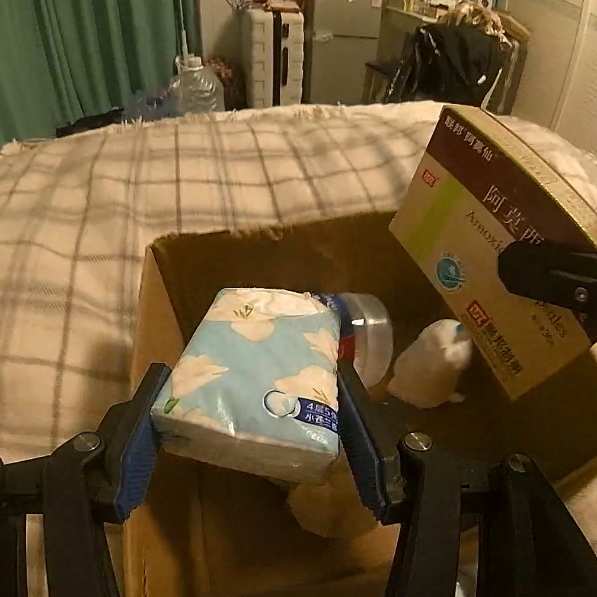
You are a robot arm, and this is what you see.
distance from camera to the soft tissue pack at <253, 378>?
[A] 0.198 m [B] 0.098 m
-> [B]
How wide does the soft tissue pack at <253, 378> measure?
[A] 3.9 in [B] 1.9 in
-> [B]
